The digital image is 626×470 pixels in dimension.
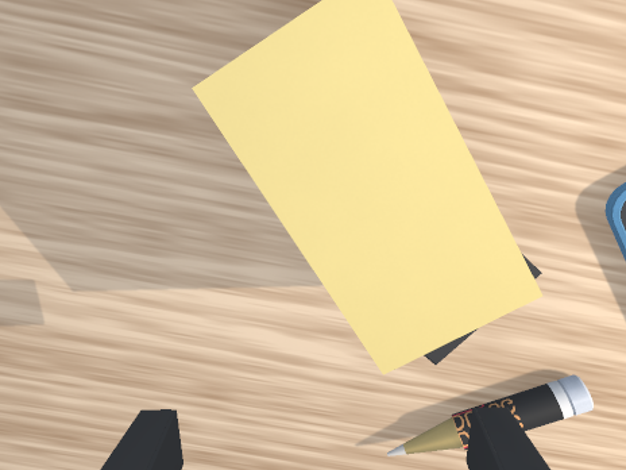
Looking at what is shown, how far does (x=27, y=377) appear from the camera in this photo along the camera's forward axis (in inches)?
8.45

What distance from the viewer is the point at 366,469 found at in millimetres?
225

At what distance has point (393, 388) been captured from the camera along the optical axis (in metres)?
0.209

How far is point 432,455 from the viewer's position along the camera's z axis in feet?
0.723

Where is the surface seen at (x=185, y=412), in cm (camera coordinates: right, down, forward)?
(-5.8, 8.2, 21.8)

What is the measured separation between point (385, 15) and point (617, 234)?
13.3cm

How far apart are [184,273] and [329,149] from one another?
0.105 m

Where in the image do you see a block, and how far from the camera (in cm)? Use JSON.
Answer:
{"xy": [371, 174], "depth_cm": 11.6}

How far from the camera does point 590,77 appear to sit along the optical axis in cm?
16.2

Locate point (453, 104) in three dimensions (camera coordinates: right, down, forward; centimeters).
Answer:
(5.1, -4.7, 16.7)

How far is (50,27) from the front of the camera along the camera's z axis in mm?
165

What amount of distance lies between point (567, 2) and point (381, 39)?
93 mm

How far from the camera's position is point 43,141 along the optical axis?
7.03 inches

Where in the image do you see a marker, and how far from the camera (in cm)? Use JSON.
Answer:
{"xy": [522, 405], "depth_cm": 19.5}

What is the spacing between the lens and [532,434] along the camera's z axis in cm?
21.4

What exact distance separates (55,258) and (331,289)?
129mm
